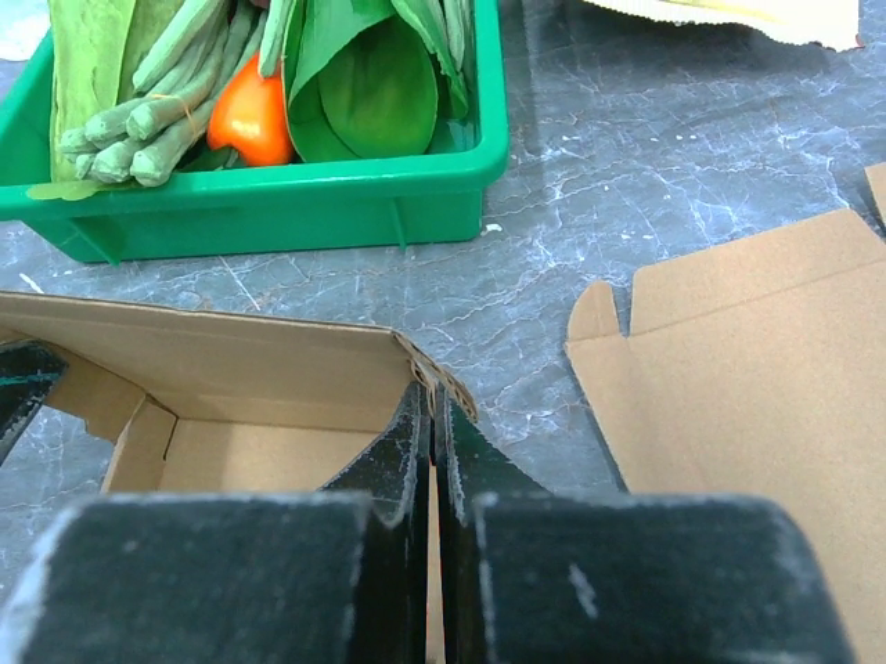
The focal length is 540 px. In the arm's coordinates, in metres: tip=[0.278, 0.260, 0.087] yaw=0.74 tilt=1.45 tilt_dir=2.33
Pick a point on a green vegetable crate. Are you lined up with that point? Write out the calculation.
Green vegetable crate: at (402, 201)
Spot straight below the gripper: (432, 399)
Offset right in the picture ≈ -0.016 m
Offset up in the picture ≈ 0.108 m
Picture right, in the arm's axes = (cos(yaw), sin(yaw)) = (cos(0.74), sin(0.74)) = (0.738, 0.674)
Picture up, in the arm's axes = (-sin(yaw), cos(yaw)) = (-0.674, 0.738)
Move = offset right × picture right + offset up × picture up = -0.016 × (0.738, 0.674) + 0.108 × (-0.674, 0.738) = (-0.085, 0.069) m
New position = tip + move = (0.278, 0.260) + (-0.085, 0.069) = (0.193, 0.329) m
Distance to move = √((-0.085)² + 0.069²) = 0.109 m
Lined up (within 0.02 m)? 0.109 ≥ 0.02, so no
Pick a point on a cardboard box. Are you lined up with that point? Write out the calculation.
Cardboard box: at (742, 386)
Spot straight below the gripper: (432, 399)
Offset right in the picture ≈ 0.117 m
Offset up in the picture ≈ 0.031 m
Picture right, in the arm's axes = (cos(yaw), sin(yaw)) = (cos(0.74), sin(0.74)) = (0.738, 0.674)
Picture up, in the arm's axes = (-sin(yaw), cos(yaw)) = (-0.674, 0.738)
Move = offset right × picture right + offset up × picture up = 0.117 × (0.738, 0.674) + 0.031 × (-0.674, 0.738) = (0.065, 0.102) m
New position = tip + move = (0.278, 0.260) + (0.065, 0.102) = (0.343, 0.362) m
Distance to move = √(0.065² + 0.102²) = 0.121 m
Lined up (within 0.02 m)? 0.121 ≥ 0.02, so no
